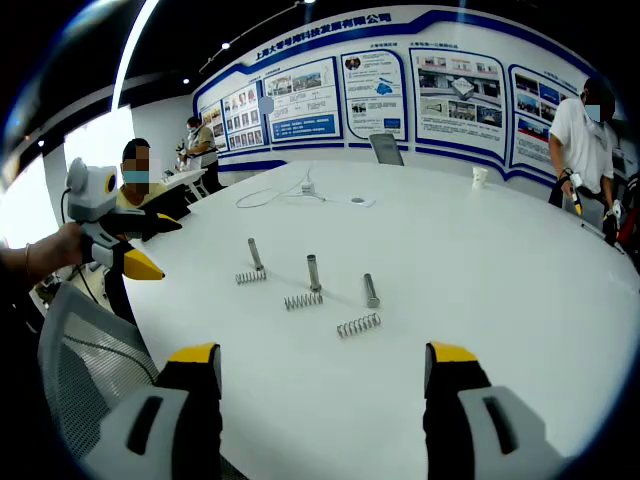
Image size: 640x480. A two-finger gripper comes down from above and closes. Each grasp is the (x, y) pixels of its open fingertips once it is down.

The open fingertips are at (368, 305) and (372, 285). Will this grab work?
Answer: No

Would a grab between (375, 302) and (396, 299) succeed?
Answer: No

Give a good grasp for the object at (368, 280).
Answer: [[359, 290], [379, 288]]

